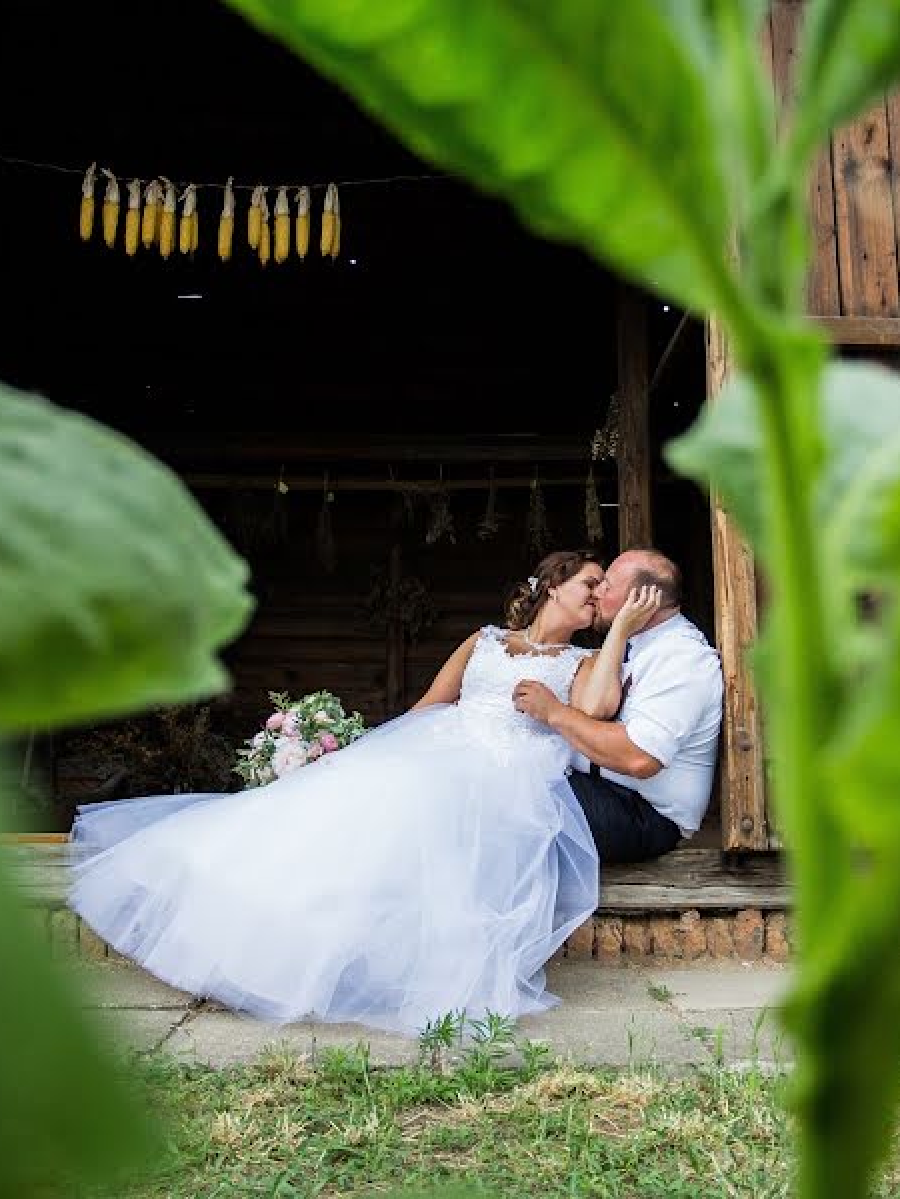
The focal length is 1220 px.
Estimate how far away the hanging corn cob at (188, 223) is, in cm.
688.3
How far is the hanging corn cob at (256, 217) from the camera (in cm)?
700.4
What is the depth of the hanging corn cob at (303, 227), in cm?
690.2
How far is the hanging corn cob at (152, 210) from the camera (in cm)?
687.9
